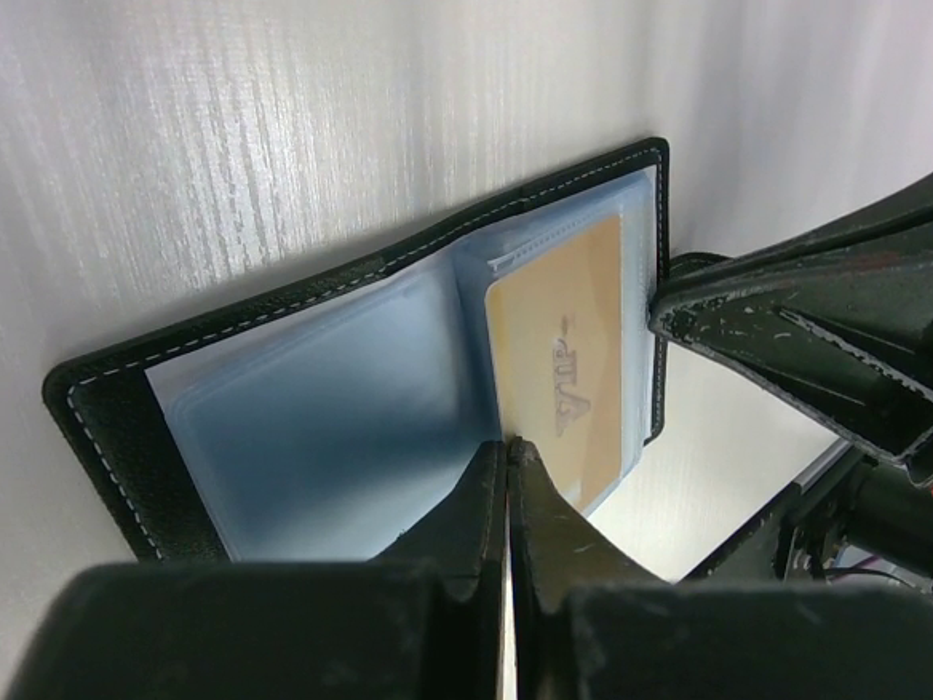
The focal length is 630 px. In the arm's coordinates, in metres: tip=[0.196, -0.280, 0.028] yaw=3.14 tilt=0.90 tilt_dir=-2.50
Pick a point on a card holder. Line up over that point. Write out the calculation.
Card holder: pixel (293, 422)
Spot straight below the gripper: (458, 431)
Offset right in the picture: about -0.047 m
Offset up in the picture: about 0.022 m
Picture right, in the arm's axes = (cos(yaw), sin(yaw)) = (cos(3.14), sin(3.14)) = (-1.000, 0.002)
Picture up, in the arm's axes = (-sin(yaw), cos(yaw)) = (-0.002, -1.000)
Move = offset right * picture right + offset up * picture up = -0.047 * (-1.000, 0.002) + 0.022 * (-0.002, -1.000) = (0.047, -0.022) m
Goal = tip + move = (0.196, -0.280) + (0.047, -0.022) = (0.243, -0.302) m
Distance to move = sqrt(0.047^2 + (-0.022)^2) = 0.052 m
Lined up already (within 0.02 m)? 0.052 >= 0.02, so no
